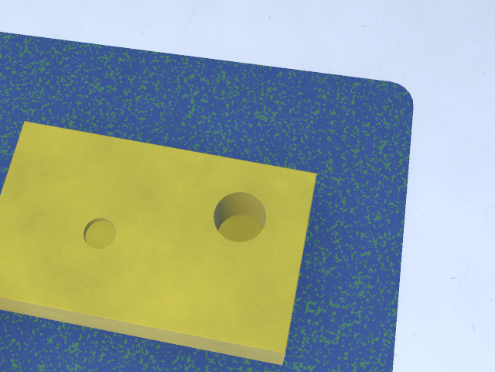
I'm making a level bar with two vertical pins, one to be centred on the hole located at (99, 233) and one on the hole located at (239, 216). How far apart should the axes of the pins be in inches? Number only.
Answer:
3.1
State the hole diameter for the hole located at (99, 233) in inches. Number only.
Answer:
0.7
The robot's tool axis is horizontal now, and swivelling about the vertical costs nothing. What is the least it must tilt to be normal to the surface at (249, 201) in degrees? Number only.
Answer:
0
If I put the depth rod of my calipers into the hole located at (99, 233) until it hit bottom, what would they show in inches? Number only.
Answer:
0.2
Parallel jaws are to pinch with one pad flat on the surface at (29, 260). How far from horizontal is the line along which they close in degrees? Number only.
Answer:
90
